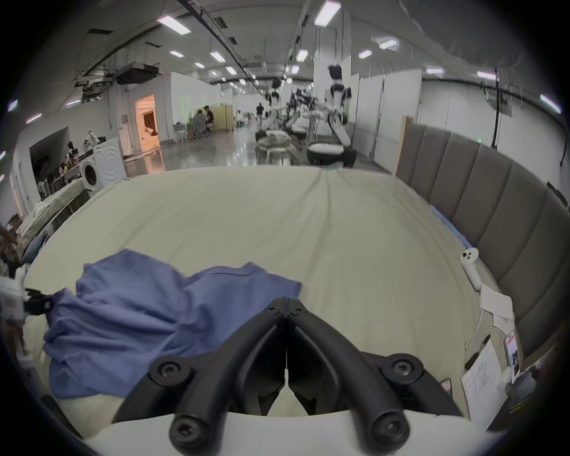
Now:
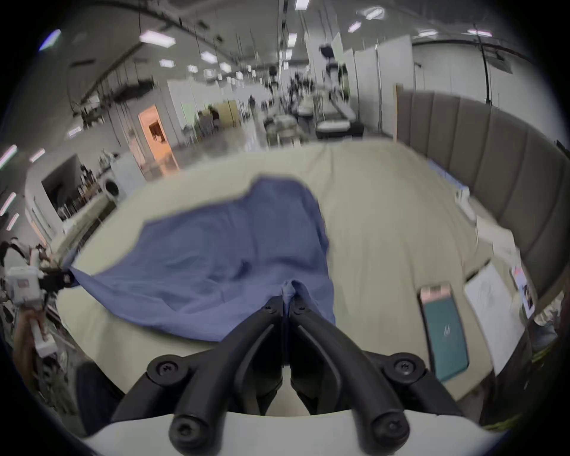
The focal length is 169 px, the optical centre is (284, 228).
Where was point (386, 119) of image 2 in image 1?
[379, 150]
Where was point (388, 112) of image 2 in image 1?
[383, 142]
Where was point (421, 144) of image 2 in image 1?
[425, 188]
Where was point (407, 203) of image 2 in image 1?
[417, 273]
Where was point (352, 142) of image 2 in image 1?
[348, 172]
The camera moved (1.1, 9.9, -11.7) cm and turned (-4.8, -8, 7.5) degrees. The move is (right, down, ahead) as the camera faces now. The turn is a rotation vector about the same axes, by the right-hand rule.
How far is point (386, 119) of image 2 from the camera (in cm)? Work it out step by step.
Same point in image 1: (379, 150)
Lens distortion: too large to triangulate
Depth by eye ≈ 222.2 cm
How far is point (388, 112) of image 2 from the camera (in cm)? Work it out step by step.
Same point in image 1: (383, 142)
Lens distortion: too large to triangulate
Depth by eye ≈ 206.9 cm
